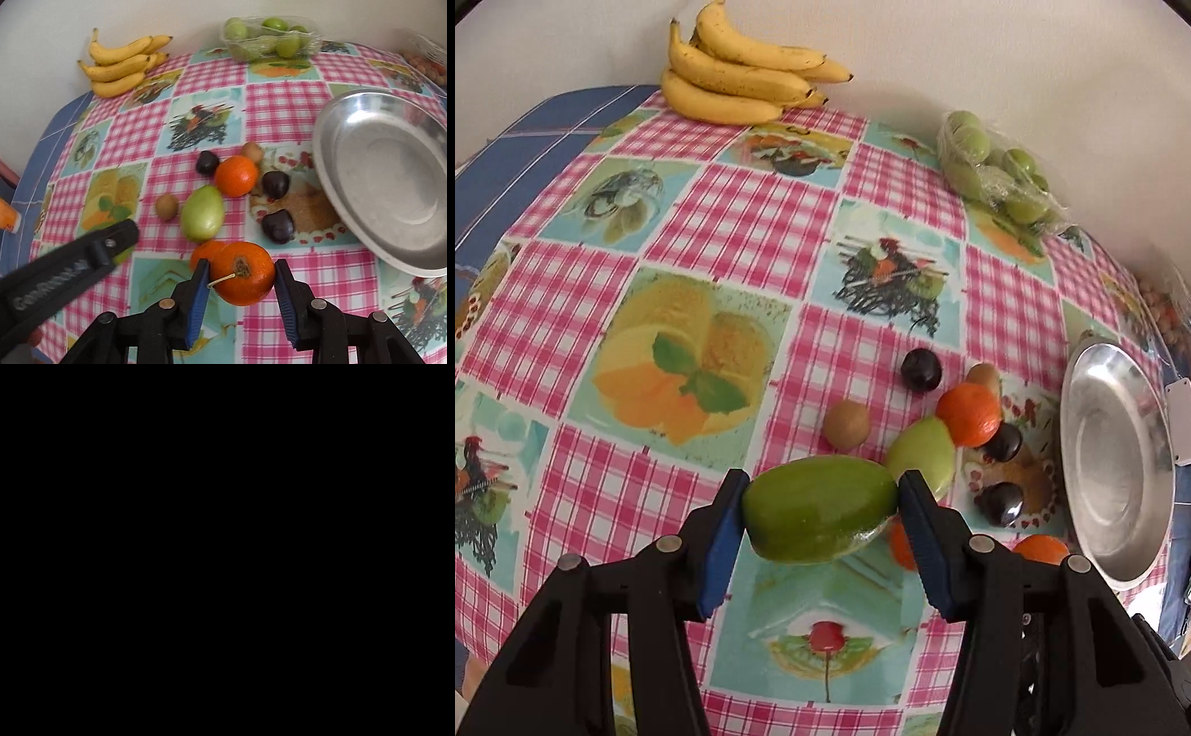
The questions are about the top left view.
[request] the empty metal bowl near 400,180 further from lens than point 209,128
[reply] no
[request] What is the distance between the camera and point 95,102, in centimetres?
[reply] 45.5 centimetres
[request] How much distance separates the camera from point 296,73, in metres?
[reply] 0.295 metres
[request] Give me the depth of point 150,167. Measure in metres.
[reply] 0.264 metres
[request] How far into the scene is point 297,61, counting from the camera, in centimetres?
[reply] 31.9 centimetres
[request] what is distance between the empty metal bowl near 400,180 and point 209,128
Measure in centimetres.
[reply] 24.5 centimetres
